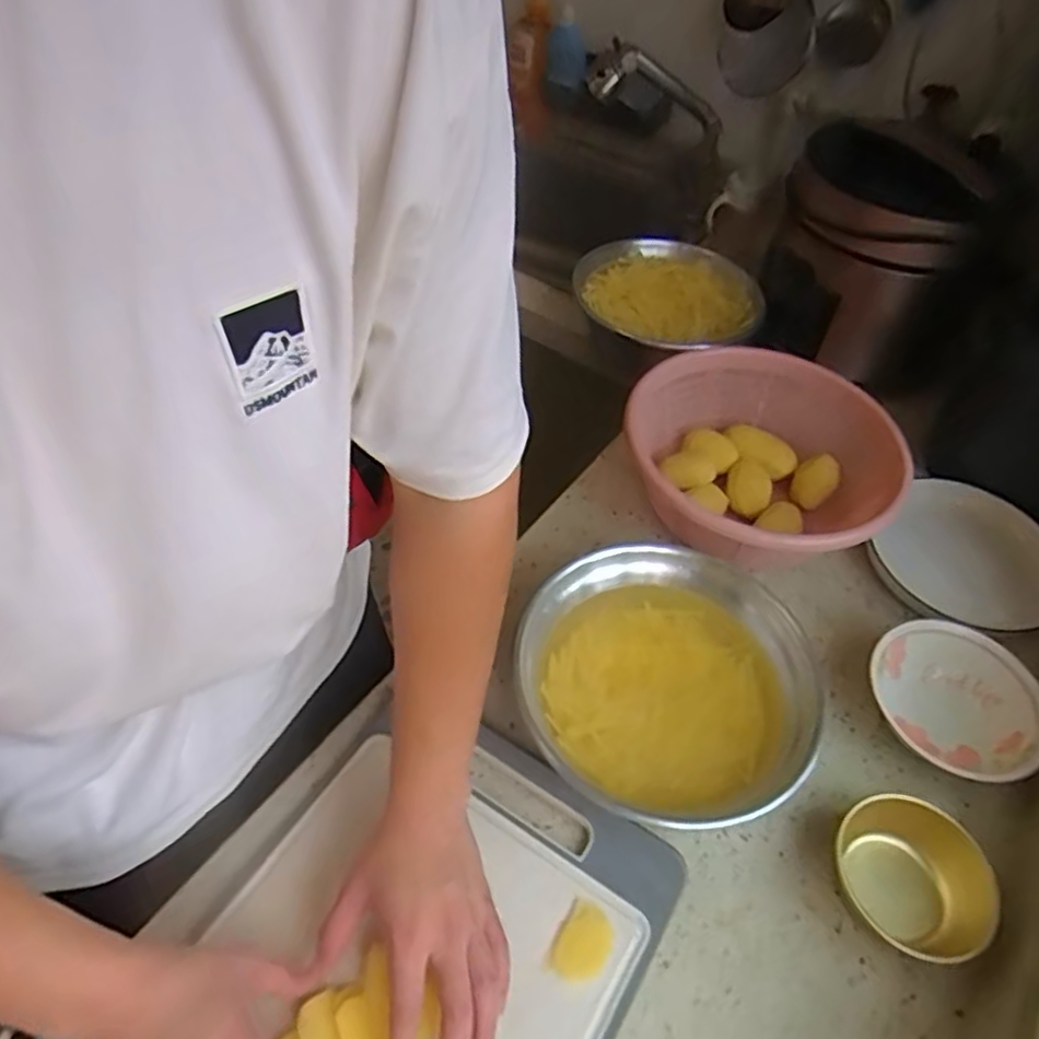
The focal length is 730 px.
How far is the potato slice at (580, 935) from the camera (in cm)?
53.9
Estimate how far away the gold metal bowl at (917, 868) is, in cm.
56.7
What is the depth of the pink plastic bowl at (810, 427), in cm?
80.3
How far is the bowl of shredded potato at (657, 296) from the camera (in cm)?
97.9
